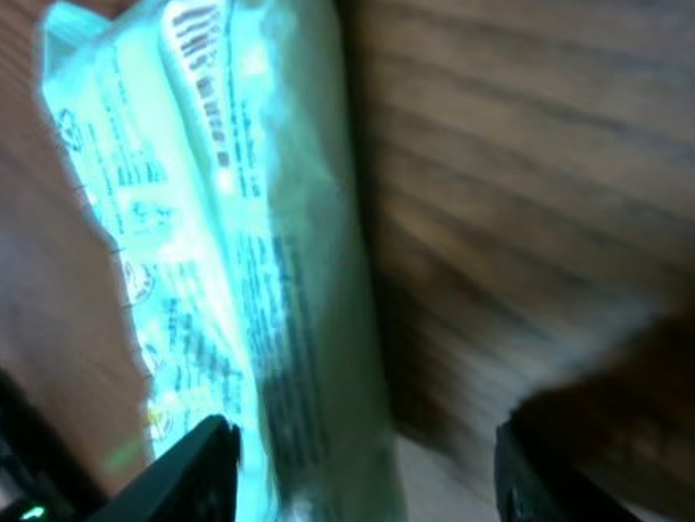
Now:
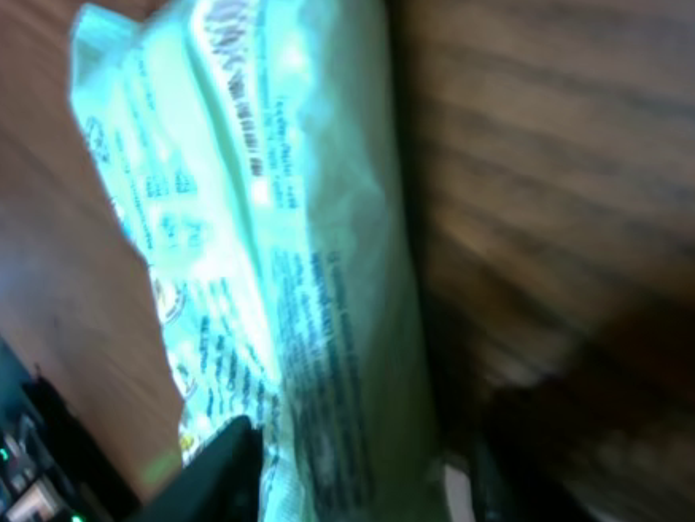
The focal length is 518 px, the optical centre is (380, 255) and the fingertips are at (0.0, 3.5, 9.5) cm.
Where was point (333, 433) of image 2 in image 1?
[292, 398]
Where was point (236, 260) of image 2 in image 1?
[203, 244]
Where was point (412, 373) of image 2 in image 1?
[364, 344]
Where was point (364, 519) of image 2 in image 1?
[320, 477]
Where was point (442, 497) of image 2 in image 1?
[392, 460]
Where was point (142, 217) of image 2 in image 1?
[113, 204]
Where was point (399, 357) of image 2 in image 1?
[352, 330]
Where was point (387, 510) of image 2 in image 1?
[340, 467]
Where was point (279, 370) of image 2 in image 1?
[243, 345]
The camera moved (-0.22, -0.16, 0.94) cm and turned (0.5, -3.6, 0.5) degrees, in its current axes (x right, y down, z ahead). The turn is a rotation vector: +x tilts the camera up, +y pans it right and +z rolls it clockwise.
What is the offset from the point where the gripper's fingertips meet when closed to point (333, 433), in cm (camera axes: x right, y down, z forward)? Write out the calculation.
Same point in image 1: (292, 398)
Lens distortion: small
Corrected for the turn = (292, 398) rotated by (-0.5, 3.6, -0.5) degrees = (326, 402)
Disparity in y = 402 − 433 = -31 px
Pixels from centre = 402 − 255 = 147 px
Depth = (focal length × move down − pixels from centre × move ahead) / disparity = (518 × (-0.16) − 147 × 0.94) / (-31) = (-82.88 − 138.18) / (-31) = -221.06 / (-31) = 7.1 cm
Right of the camera = (x − centre x) × depth / focal length = (333 − 380) × 7.1 / 518 = -0.6 cm
Down from the camera = (y − centre y) × depth / focal length = (433 − 255) × 7.1 / 518 = 2.4 cm
Offset = (right, down, depth) − fingertips = (-0.6, 2.4, 7.1) − (0.0, 3.5, 9.5) = (-0.6, -1.1, -2.4) cm
Is that point where the fingertips would close? no
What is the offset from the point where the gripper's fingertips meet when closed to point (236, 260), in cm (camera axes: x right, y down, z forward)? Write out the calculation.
Same point in image 1: (203, 244)
Lens distortion: small, but the parallax is too slight for a reliable depth
Depth ≈ 8.0 cm
Right of the camera = (x − centre x) × depth / focal length = (236 − 380) × 8.0 / 518 = -2.2 cm
Down from the camera = (y − centre y) × depth / focal length = (260 − 255) × 8.0 / 518 = 0.1 cm
Offset = (right, down, depth) − fingertips = (-2.2, 0.1, 8.0) − (0.0, 3.5, 9.5) = (-2.2, -3.4, -1.5) cm
Is that point where the fingertips would close? no
